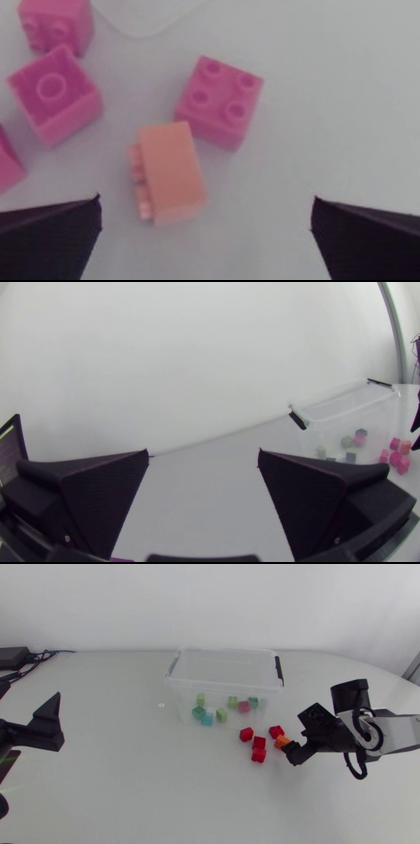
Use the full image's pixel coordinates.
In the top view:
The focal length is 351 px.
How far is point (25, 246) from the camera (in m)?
0.061
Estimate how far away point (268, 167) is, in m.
0.159
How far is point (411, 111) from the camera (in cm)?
19.0
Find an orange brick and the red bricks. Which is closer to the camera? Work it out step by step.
Orange brick: pixel (168, 171), depth ≈ 11.9 cm
Red bricks: pixel (54, 94), depth ≈ 14.1 cm
Depths: 11.9 < 14.1
Closer: orange brick
